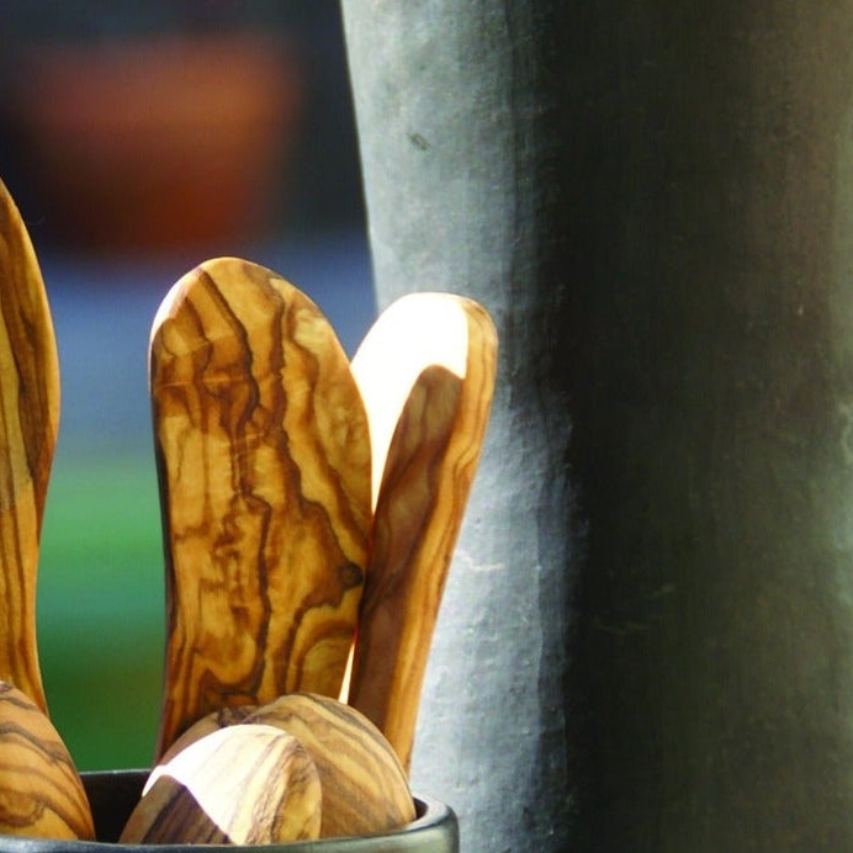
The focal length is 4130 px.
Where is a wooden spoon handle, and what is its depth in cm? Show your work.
Position in the image: (257, 493)
Edge pixels: (245, 261), (260, 700)
Apparent span = √((260 - 245)² + (700 - 261)²) = 439 px
Real span ≈ 7.1 cm
Depth = focal length · real span / apparent span = 4130 · 7.1 / 439 = 66.8 cm
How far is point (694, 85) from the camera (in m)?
0.705
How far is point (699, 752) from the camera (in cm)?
70.7
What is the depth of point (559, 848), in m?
0.710
